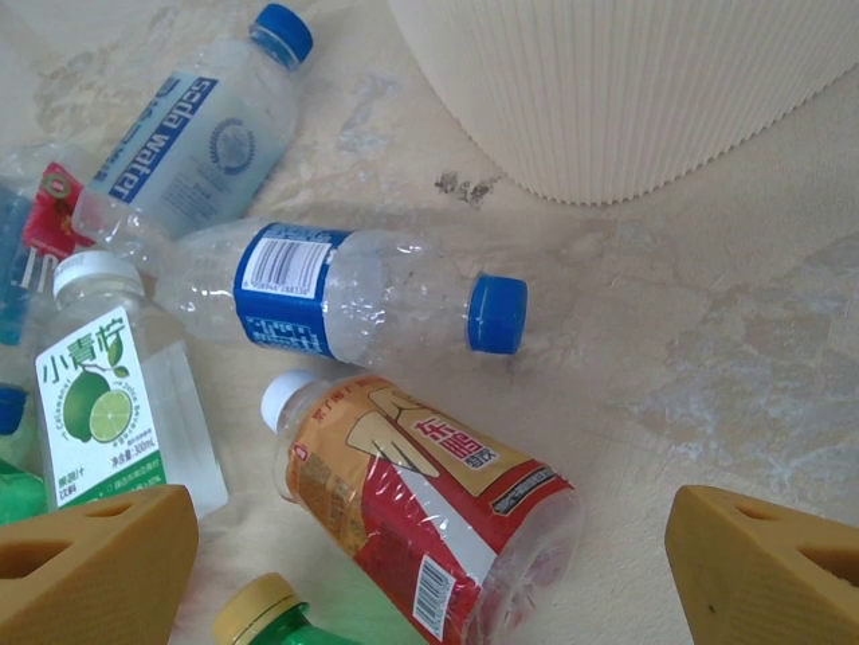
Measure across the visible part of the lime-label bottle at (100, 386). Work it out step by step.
Physical size ~ 7.0 cm
Endpoints: (39, 393), (193, 378)
Size in pixels = sqrt((193 - 39)**2 + (393 - 378)**2) = 155 px
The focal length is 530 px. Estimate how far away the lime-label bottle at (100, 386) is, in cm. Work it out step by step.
Distance = focal length * physical size / size in pixels = 530 * 7.0 / 155 = 23.9 cm
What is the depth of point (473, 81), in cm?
20.6
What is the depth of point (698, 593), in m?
0.085
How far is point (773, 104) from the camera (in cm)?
21.7
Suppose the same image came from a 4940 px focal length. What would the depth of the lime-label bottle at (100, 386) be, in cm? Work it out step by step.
Distance = focal length * physical size / size in pixels = 4940 * 7.0 / 155 = 223.1 cm
